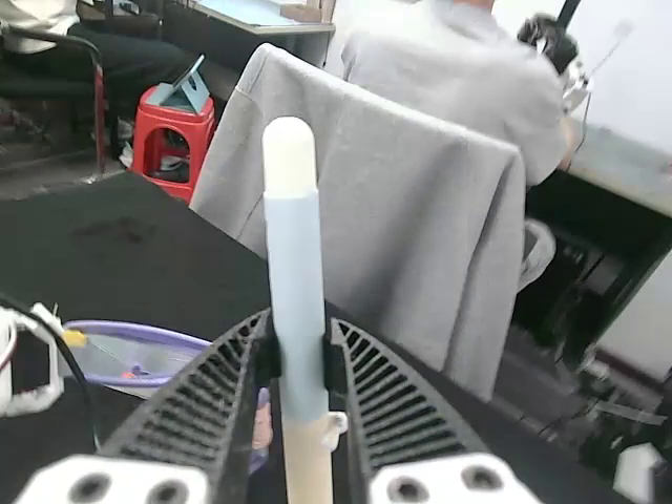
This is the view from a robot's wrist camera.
Compared with the red stool at x=167, y=120, is the grey-draped chair at x=421, y=210 closer to the camera? Yes or no? Answer: yes
How long would a straight line from the red stool at x=167, y=120 to the grey-draped chair at x=421, y=210 be (inches)? Answer: about 56.5 inches
Tell me the distance from the camera to the spot at x=61, y=161. Give it in inches. Answer: about 87.2 inches
Depth estimate for the spot at x=434, y=41, please. Give it in inches. Answer: about 29.4 inches
Depth check: which is nearer the camera, the spot at x=500, y=342 or the spot at x=101, y=238? Answer: the spot at x=101, y=238
Estimate depth: the spot at x=501, y=232. Give it in inches. Answer: about 28.2 inches
